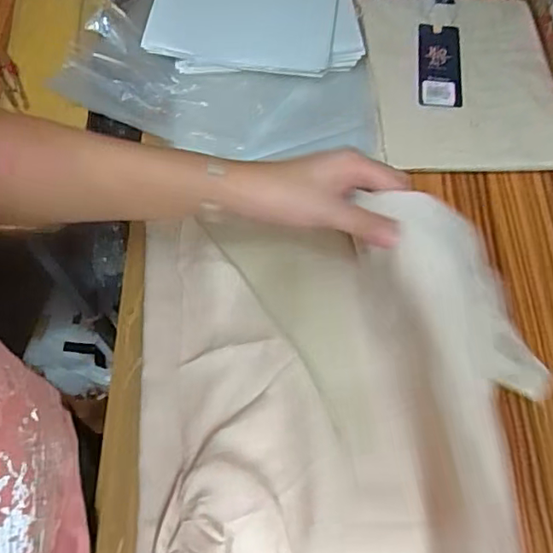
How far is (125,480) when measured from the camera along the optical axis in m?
0.45

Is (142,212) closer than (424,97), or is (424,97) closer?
(142,212)

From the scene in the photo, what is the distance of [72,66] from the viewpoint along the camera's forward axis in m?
0.60

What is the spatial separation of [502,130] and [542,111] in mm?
54

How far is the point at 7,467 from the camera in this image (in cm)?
21.6

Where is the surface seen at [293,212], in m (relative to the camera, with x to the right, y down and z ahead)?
(0.011, -0.042, 0.367)

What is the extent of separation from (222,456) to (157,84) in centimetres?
39.7

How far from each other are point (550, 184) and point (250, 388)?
0.39 metres

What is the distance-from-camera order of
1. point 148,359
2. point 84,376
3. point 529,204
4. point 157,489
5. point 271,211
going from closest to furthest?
1. point 271,211
2. point 157,489
3. point 148,359
4. point 529,204
5. point 84,376

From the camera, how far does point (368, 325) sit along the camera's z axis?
1.620 feet

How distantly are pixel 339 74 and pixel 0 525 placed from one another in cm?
56.8

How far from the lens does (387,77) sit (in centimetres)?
62.8

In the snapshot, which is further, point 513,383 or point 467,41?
point 467,41

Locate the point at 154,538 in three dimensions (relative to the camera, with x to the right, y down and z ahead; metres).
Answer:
(-0.094, 0.203, 0.424)

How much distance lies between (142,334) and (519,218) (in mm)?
416

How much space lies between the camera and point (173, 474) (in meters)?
0.45

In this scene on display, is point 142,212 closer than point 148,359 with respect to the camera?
Yes

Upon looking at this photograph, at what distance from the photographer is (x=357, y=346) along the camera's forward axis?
493mm

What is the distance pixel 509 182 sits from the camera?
0.61m

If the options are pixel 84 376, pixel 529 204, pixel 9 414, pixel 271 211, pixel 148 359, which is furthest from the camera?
pixel 84 376

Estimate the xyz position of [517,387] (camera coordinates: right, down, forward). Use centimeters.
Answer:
(21.0, 9.7, 49.3)

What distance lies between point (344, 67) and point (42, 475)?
1.820 feet

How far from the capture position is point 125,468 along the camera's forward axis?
17.95 inches
